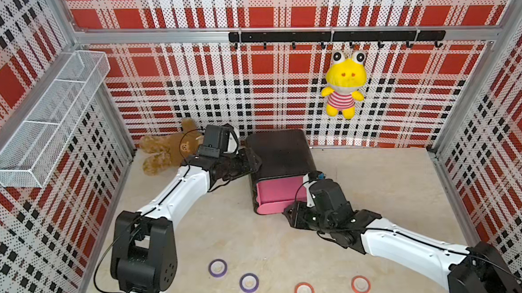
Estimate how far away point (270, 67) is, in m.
1.02
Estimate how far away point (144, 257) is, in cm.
54.3
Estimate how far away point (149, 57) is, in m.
0.98
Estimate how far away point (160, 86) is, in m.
1.07
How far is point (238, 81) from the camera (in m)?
1.07
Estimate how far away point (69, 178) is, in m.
0.92
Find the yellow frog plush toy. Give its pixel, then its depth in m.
(346, 75), 0.934 m
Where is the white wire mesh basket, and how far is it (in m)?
(83, 72), 0.914 m
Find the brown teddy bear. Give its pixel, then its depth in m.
(165, 152), 1.145 m
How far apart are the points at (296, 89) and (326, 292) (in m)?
0.66
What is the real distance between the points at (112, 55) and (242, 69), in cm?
39.1
